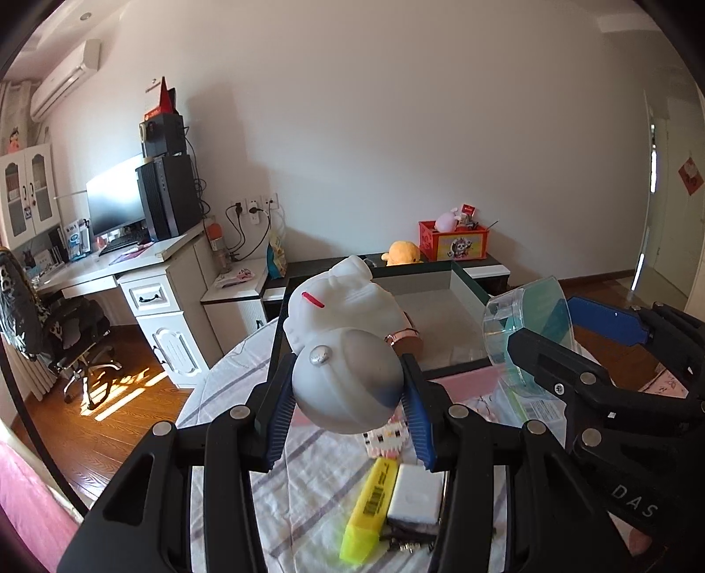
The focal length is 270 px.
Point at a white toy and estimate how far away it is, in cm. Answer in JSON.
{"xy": [346, 377], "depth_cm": 8.4}
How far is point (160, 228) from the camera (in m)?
0.988
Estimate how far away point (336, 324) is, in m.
0.105
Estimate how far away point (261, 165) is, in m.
1.224
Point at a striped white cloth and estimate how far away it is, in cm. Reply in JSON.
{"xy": [304, 500], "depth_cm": 17.9}
